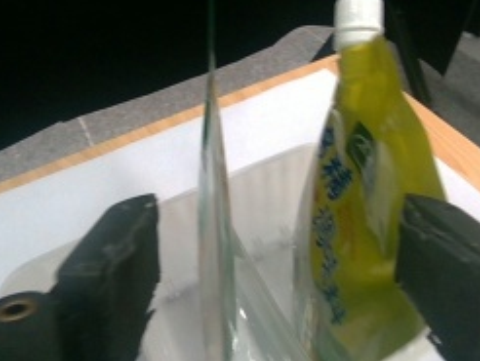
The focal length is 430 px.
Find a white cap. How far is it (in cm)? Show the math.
Position in the image: (360, 6)
Endpoints: (334, 21), (381, 21)
Span in the image = 381 − 334 = 47 px
True span ≈ 1.9 cm
Depth = focal length × true span ÷ span in the image = 430 × 1.9 ÷ 47 = 17.4 cm
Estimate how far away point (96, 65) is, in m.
1.187
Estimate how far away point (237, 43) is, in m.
1.393
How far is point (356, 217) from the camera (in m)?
0.183
